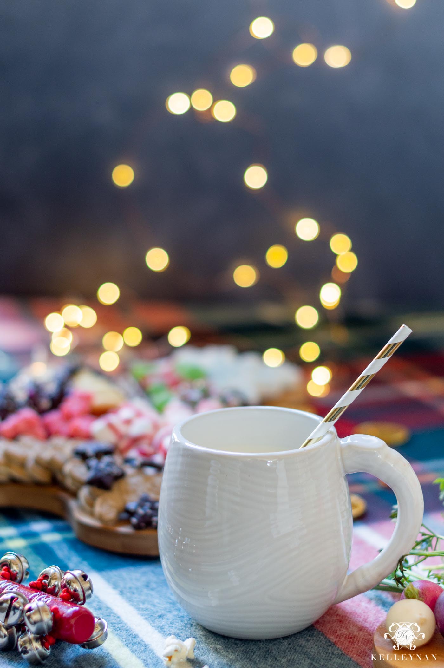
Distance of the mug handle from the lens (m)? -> ~0.480 m
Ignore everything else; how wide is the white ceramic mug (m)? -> ~0.128 m
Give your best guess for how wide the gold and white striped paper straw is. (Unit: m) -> ~0.006 m
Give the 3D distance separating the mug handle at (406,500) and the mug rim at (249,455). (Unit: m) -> ~0.082 m
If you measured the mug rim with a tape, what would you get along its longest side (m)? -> ~0.083 m
